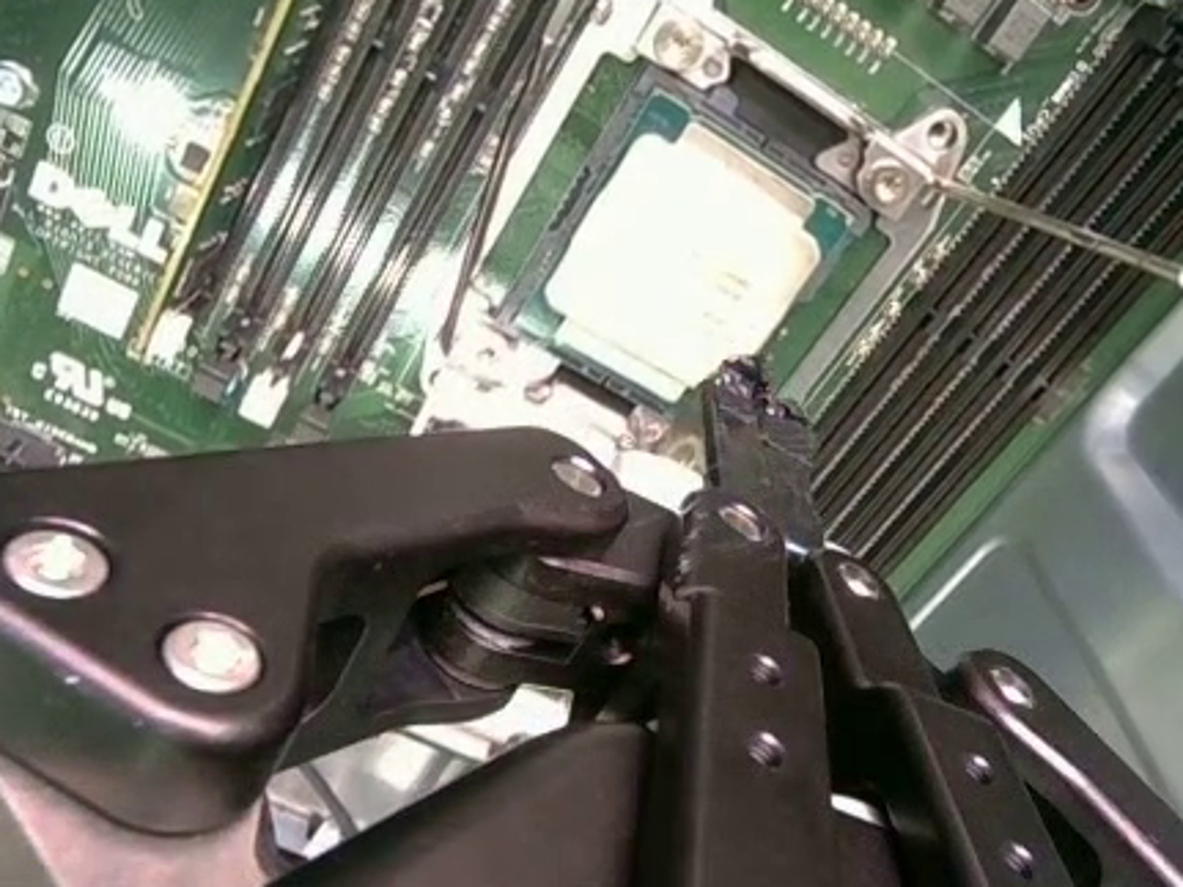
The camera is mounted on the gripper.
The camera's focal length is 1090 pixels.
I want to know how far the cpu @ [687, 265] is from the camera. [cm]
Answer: Around 20.6 cm.
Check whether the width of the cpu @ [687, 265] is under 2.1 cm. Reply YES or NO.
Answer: NO.
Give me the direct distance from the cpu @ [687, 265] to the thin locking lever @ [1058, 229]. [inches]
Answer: Around 2.7 in.
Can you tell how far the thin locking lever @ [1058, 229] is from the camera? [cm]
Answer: Around 16.4 cm.
